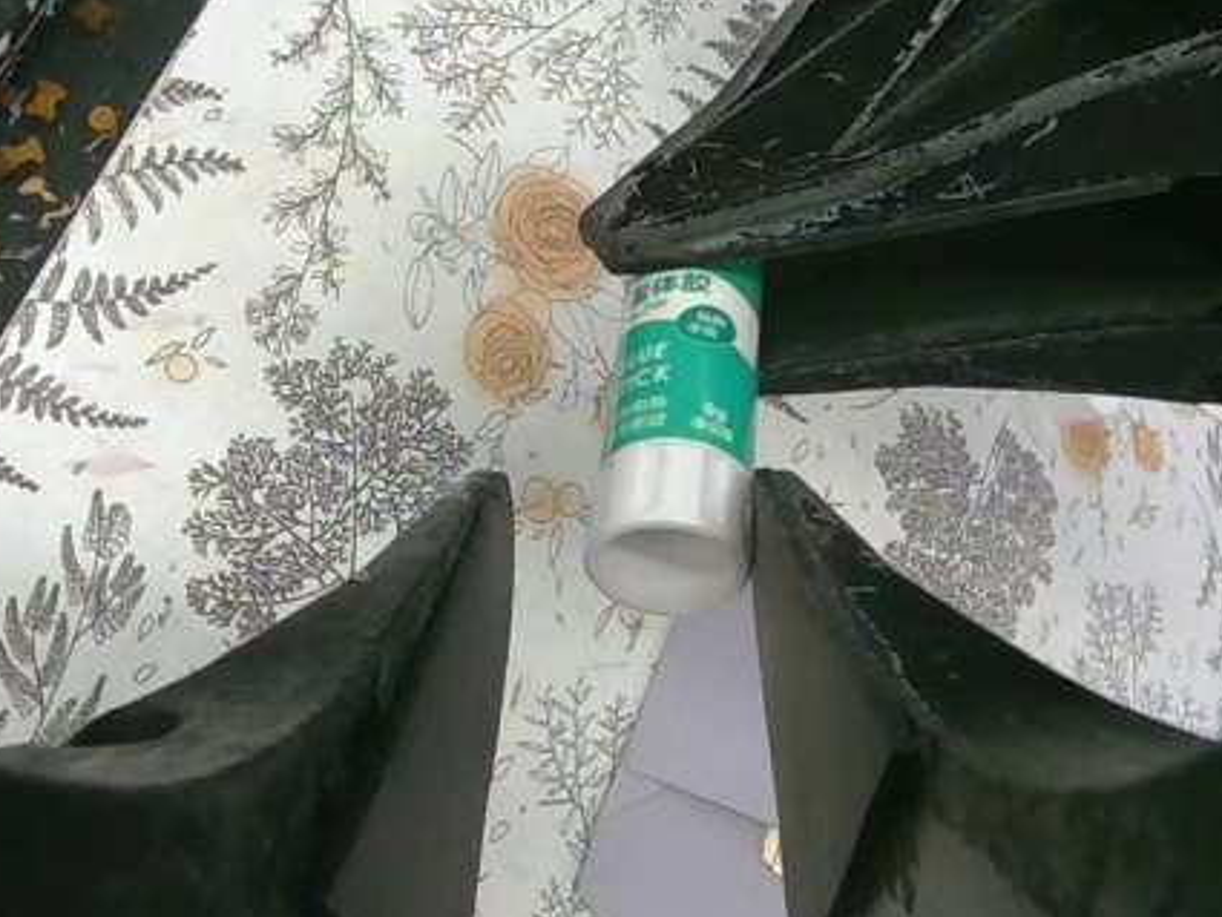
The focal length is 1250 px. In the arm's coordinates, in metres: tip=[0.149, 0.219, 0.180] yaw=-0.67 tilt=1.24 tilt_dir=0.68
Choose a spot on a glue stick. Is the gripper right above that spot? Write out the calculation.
Glue stick: at (668, 541)
Where the gripper would land: (626, 500)
Error right in the picture ≈ 0.002 m
Error up in the picture ≈ -0.005 m
Picture right, in the arm's axes = (cos(yaw), sin(yaw)) = (cos(-0.67), sin(-0.67)) = (0.784, -0.621)
Picture up, in the arm's axes = (-sin(yaw), cos(yaw)) = (0.621, 0.784)
Move = error right × picture right + error up × picture up = 0.002 × (0.784, -0.621) + (-0.005) × (0.621, 0.784) = (-0.002, -0.005) m
New position = tip + move = (0.149, 0.219) + (-0.002, -0.005) = (0.147, 0.214) m
Distance to move = √((-0.002)² + (-0.005)²) = 0.005 m
Lined up (within 0.02 m)? 0.005 < 0.02, so yes
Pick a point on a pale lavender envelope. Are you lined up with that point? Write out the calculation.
Pale lavender envelope: at (677, 881)
Where the gripper would land: (626, 500)
Error right in the picture ≈ 0.126 m
Error up in the picture ≈ -0.065 m
Picture right, in the arm's axes = (cos(yaw), sin(yaw)) = (cos(-0.67), sin(-0.67)) = (0.784, -0.621)
Picture up, in the arm's axes = (-sin(yaw), cos(yaw)) = (0.621, 0.784)
Move = error right × picture right + error up × picture up = 0.126 × (0.784, -0.621) + (-0.065) × (0.621, 0.784) = (0.058, -0.129) m
New position = tip + move = (0.149, 0.219) + (0.058, -0.129) = (0.207, 0.090) m
Distance to move = √(0.058² + (-0.129)²) = 0.141 m
Lined up (within 0.02 m)? 0.141 ≥ 0.02, so no
